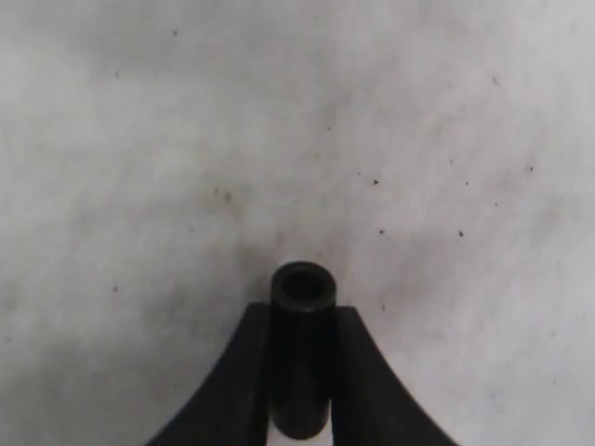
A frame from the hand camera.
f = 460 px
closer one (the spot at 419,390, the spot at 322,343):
spot at 322,343
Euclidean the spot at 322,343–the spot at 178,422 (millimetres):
40
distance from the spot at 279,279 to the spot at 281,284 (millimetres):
2
